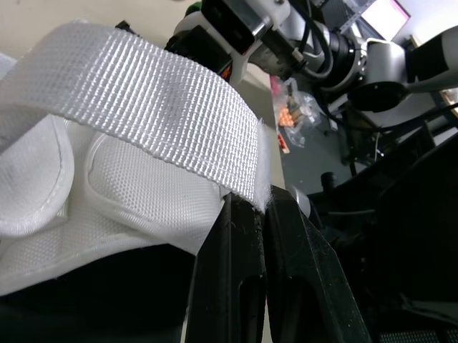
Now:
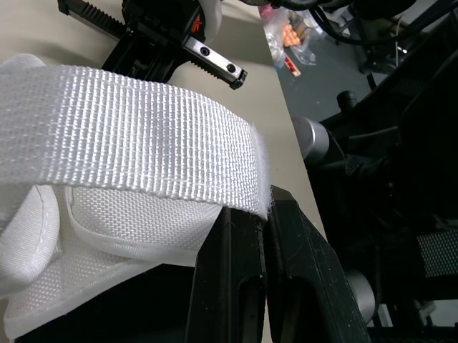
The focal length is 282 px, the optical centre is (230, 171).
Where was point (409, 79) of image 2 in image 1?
[386, 173]
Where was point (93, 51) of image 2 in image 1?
hidden
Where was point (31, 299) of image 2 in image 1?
[25, 259]
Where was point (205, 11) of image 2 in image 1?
[233, 65]
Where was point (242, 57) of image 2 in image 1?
hidden
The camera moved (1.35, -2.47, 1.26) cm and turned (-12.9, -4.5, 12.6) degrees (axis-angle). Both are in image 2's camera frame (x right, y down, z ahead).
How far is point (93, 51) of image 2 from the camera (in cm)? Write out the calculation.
Match in image 1: hidden, so can't triangulate
Depth ≈ 21.0 cm
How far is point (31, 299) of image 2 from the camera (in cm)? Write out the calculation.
Match in image 1: (25, 259)
Lens distortion: small
With the camera's turn undone = (25, 259) rotated by (12.9, 4.5, -12.6) degrees = (82, 226)
Shift in y = 226 - 299 = -73 px
Pixels from centre = 226 - 171 = 55 px
Depth = (focal length * move down - pixels from centre * move ahead) / shift = (282 * (-2.47) - 55 * 1.26) / (-73) = (-696.54 - 69.3) / (-73) = -765.84 / (-73) = 10.5 cm
